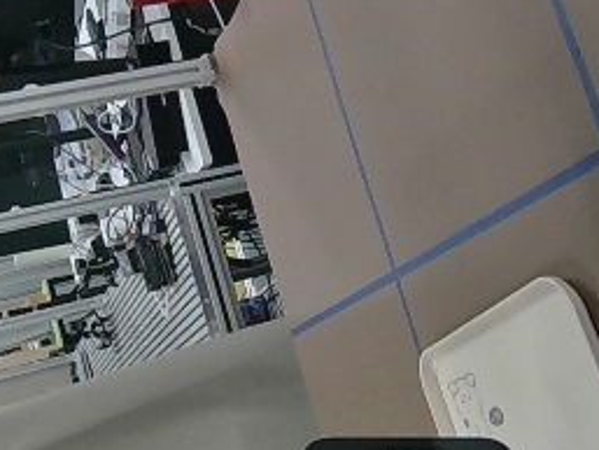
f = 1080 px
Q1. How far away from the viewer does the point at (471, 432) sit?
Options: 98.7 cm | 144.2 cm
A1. 98.7 cm

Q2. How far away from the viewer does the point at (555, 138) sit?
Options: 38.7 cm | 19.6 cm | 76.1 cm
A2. 76.1 cm

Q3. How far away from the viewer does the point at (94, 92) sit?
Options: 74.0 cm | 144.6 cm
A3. 144.6 cm

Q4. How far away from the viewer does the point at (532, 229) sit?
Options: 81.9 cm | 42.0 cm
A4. 81.9 cm

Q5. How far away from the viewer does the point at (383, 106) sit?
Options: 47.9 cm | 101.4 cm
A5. 101.4 cm

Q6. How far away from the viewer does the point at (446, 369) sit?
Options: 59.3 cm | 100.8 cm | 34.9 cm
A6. 100.8 cm

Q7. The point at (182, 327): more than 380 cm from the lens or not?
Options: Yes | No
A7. No

